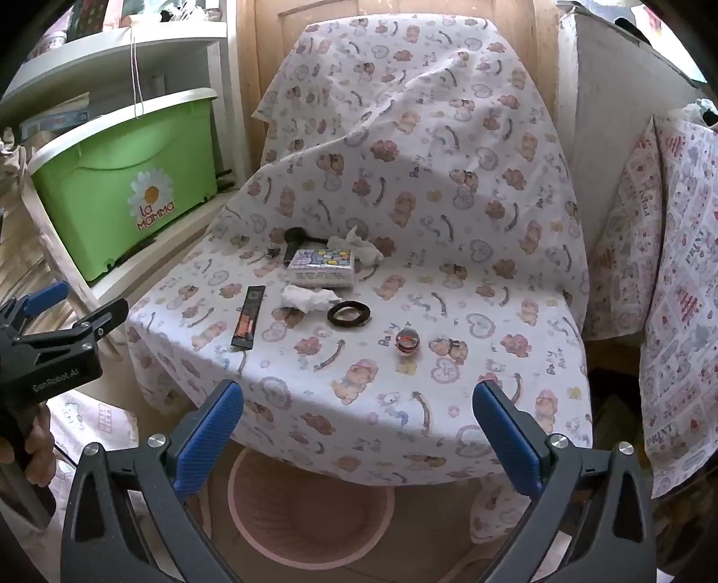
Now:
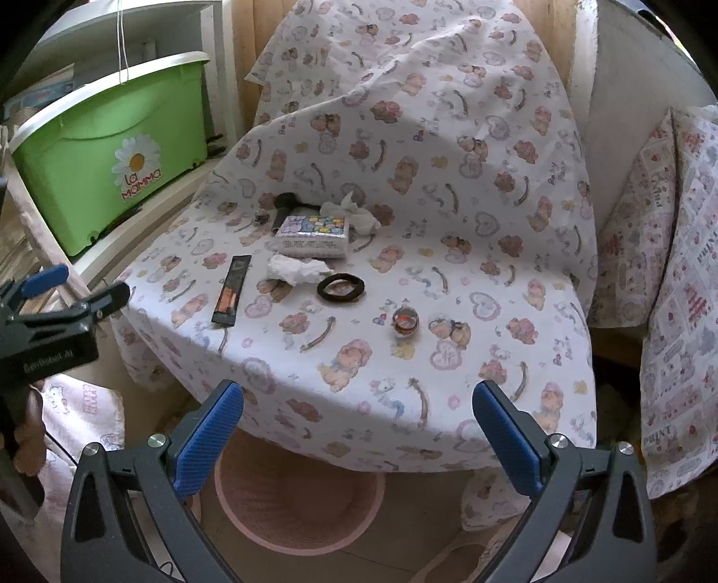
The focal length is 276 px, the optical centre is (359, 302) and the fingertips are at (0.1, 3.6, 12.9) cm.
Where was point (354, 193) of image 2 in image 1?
[358, 227]
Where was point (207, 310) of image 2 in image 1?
[226, 335]
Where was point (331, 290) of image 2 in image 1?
[340, 316]
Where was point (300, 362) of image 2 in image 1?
[314, 379]
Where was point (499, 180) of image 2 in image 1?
[489, 208]
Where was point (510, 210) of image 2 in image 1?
[502, 236]
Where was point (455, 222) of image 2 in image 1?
[452, 251]
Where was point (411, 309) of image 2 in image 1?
[412, 330]
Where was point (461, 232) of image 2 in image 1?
[458, 259]
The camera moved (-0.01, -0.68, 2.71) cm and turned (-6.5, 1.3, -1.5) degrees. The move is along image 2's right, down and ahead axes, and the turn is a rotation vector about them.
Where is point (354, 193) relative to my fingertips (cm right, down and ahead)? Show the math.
Same point in image 1: (358, 227)
Lens distortion: small
With the camera's turn undone = (358, 227) rotated by (6.5, -1.3, 1.5) degrees = (354, 192)
Parallax in y = 192 - 193 = -1 px, too small to triangulate
Estimated depth ~ 32.7 cm
Right of the camera ~ -0.5 cm
Down from the camera ~ -13.6 cm
From the fingertips = (right, down, depth) - fingertips = (-0.5, -13.6, 32.7) - (0.1, 3.6, 12.9) = (-0.6, -17.2, 19.8) cm
If I closed now, would that point be between the fingertips? no
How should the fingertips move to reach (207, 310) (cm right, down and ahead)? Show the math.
Same point in image 1: (226, 335)
Lens distortion: too large to triangulate
Estimated depth ~ 24.0 cm
Right of the camera ~ -14.8 cm
Down from the camera ~ 0.8 cm
From the fingertips = (right, down, depth) - fingertips = (-14.8, 0.8, 24.0) - (0.1, 3.6, 12.9) = (-14.9, -2.8, 11.1) cm
If I closed now, would that point be between the fingertips? no
